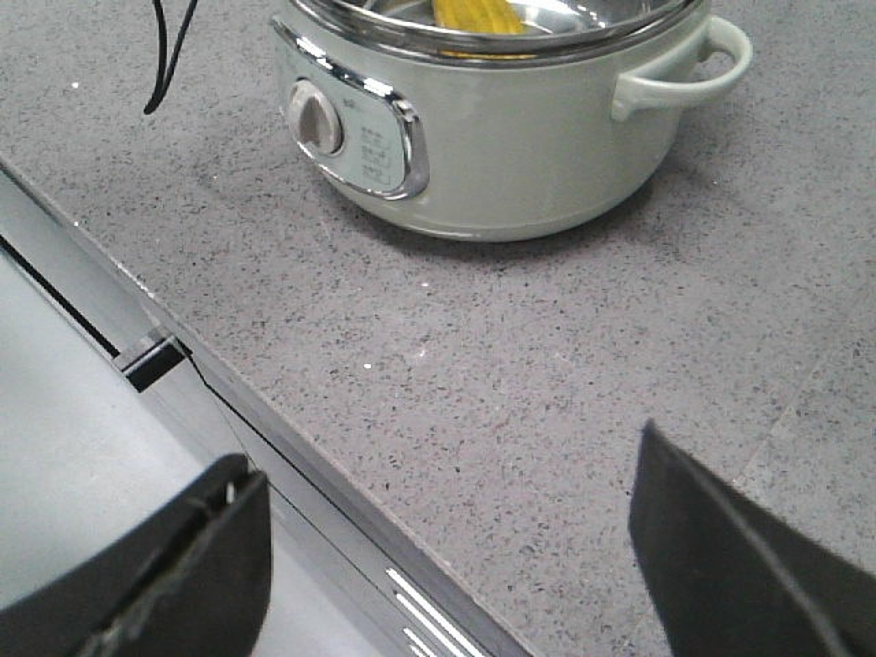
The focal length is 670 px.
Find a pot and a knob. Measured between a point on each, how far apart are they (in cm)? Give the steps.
Pot: pixel (487, 137), depth ≈ 32.1 cm
Knob: pixel (311, 117), depth ≈ 34.3 cm
Difference across the image ≈ 8.9 cm
Depth difference = 34.3 − 32.1 = 2.2 cm
Straight-line distance = √(difference across the image² + depth difference²) = √(8.9² + 2.2²) = 9.2 cm
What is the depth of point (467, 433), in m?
0.338
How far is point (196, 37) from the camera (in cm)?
54.1
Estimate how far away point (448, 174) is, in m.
0.339
